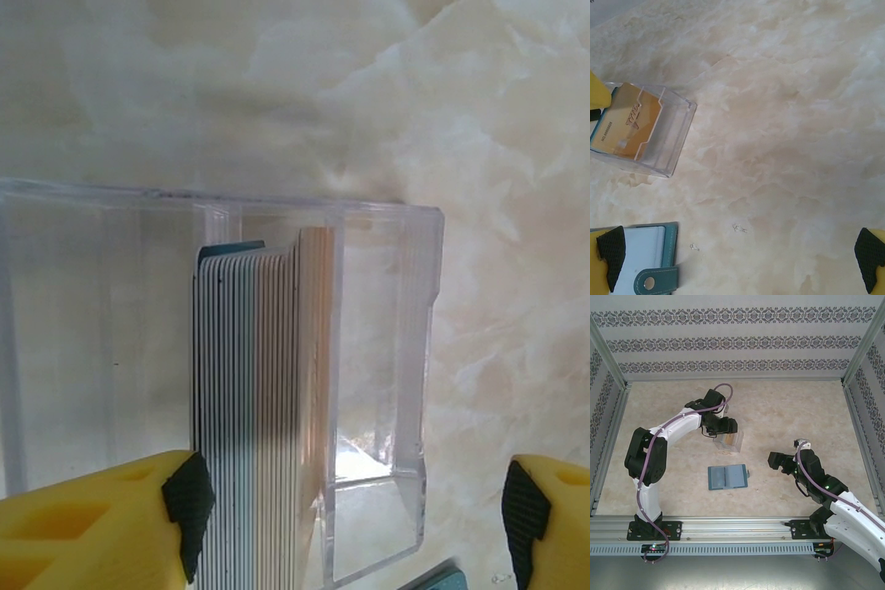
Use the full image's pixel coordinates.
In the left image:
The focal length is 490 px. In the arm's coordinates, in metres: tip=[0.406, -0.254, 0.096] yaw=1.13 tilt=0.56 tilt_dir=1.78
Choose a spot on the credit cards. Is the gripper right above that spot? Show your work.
Credit cards: pixel (261, 418)
Spot straight below the gripper: (250, 372)
Error right in the image ≈ -0.016 m (measured parallel to the ground, though from here the point appears right of the landing spot)
Error up in the image ≈ 0.011 m (measured parallel to the ground, though from here the point appears below the landing spot)
Image right, in the arm's axes = (cos(yaw), sin(yaw)) = (cos(1.13), sin(1.13)) = (0.427, 0.904)
Image up, in the arm's axes = (-sin(yaw), cos(yaw)) = (-0.904, 0.427)
Move = error right × image right + error up × image up = -0.016 × (0.427, 0.904) + 0.011 × (-0.904, 0.427) = (-0.017, -0.010) m
Target = tip + move = (0.406, -0.254) + (-0.017, -0.010) = (0.389, -0.264) m
Distance to move = √((-0.017)² + (-0.010)²) = 0.01972 m
Lined up (within 0.02 m)? 0.01972 < 0.02, so yes
